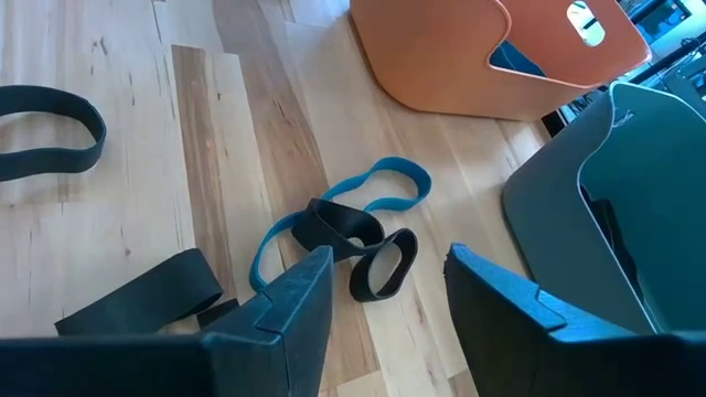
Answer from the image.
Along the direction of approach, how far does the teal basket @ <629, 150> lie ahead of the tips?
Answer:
Roughly 251 mm.
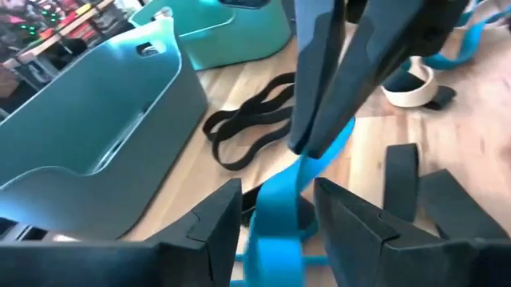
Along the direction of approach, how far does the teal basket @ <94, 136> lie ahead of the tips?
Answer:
Roughly 270 mm.
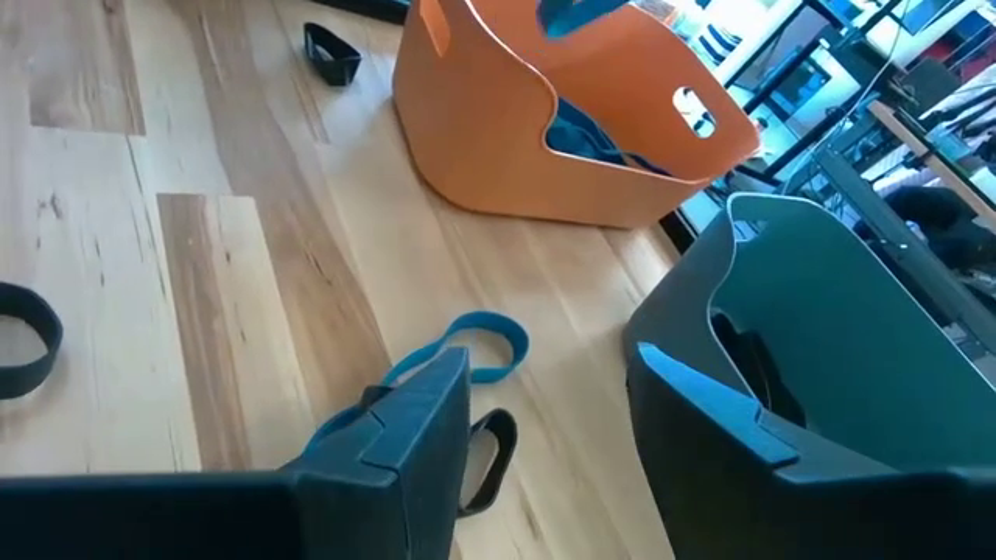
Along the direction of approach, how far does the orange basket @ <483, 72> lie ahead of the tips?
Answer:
Roughly 198 mm.
